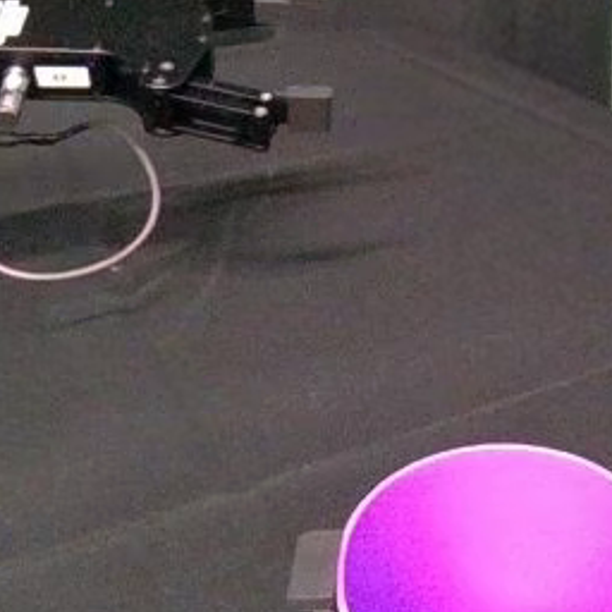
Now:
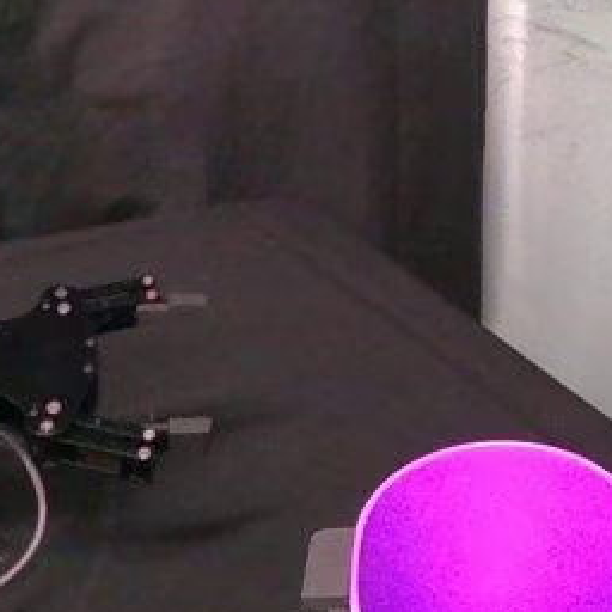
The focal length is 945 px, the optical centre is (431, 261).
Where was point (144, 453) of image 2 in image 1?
[261, 111]
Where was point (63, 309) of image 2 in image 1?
out of view
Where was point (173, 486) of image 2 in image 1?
[290, 220]
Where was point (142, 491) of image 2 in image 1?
[259, 226]
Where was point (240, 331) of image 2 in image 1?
[361, 116]
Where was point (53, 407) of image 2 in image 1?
[166, 66]
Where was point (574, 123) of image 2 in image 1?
out of view
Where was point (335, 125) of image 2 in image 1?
out of view
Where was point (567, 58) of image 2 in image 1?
out of view
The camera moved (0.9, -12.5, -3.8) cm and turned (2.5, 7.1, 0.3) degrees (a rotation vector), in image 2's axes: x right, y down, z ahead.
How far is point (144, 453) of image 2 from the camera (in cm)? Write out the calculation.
Same point in image 1: (261, 111)
Lens distortion: small
Without the rotation = (261, 111) rotated by (-2.5, -7.1, -0.3) degrees = (137, 150)
Parallax in y = 150 - 453 = -303 px
Pixels from centre = 150 - 261 = -111 px
Depth = (focal length · move down - pixels from centre · move ahead) / parallax = (945 · (-12.5) - (-111) · (-3.8)) / (-303) = (-11812.5 - 421.8) / (-303) = -12234.3 / (-303) = 40.4 cm
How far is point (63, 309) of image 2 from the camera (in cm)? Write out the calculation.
Same point in image 1: out of view, so can't triangulate
Estimated depth ≈ 44.7 cm
